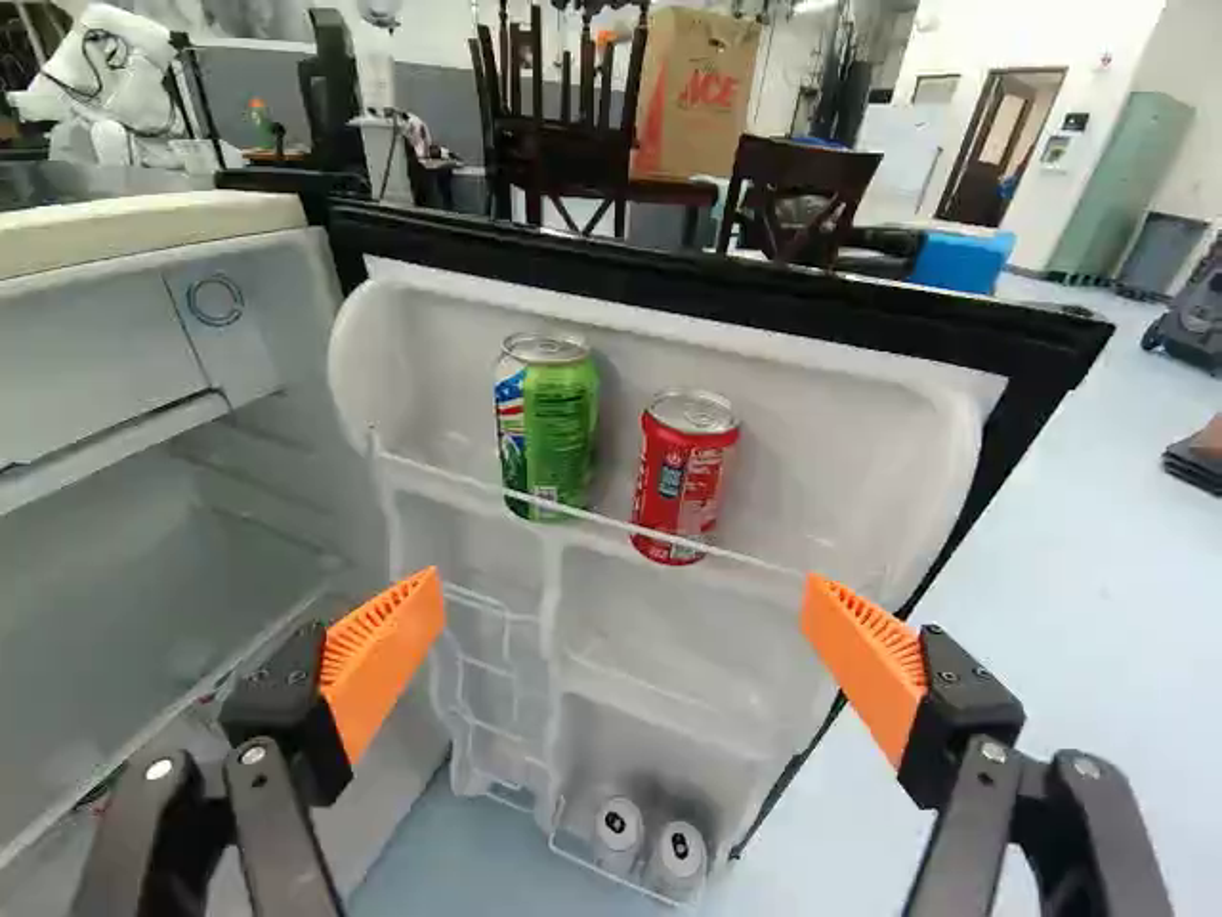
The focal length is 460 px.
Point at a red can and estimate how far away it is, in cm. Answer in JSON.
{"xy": [690, 425], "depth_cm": 24.9}
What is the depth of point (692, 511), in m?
0.269
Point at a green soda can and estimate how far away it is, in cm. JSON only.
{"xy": [545, 390], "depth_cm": 25.7}
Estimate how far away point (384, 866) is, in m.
0.603
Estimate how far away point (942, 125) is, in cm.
530.3
